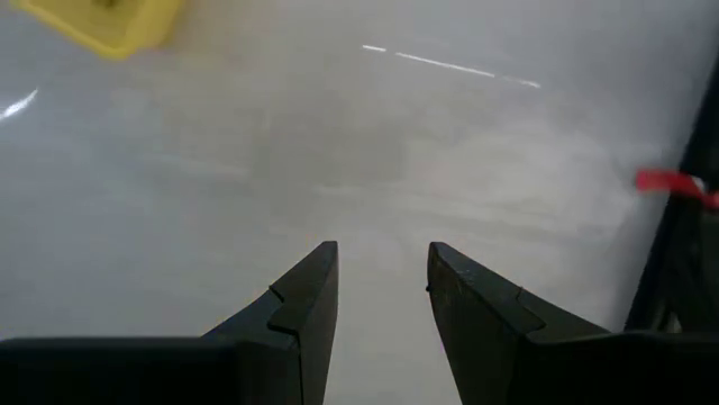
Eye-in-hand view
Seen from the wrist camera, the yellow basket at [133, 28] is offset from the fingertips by 11 centimeters to the left.
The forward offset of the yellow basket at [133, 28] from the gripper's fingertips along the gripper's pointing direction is 8 centimeters.
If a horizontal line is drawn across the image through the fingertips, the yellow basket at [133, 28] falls above it.
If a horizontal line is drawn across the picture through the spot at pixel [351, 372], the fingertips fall above it.
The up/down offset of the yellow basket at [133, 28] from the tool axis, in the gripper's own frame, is 7 centimeters up.
